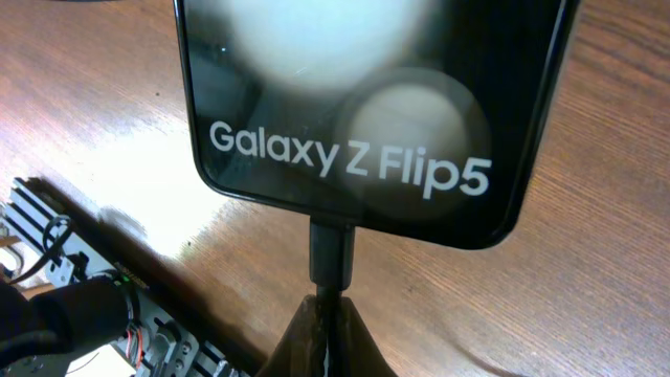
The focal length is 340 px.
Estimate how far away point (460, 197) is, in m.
0.061
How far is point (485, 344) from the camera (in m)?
0.243
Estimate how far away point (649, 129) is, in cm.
20.5
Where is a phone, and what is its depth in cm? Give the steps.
Location: (369, 103)
Edges: (190, 124), (543, 124)
Span in the image = 543 − 190 = 353 px
True span ≈ 6.8 cm
Distance from the camera = focal length × true span / span in the image = 340 × 6.8 / 353 = 6.5 cm
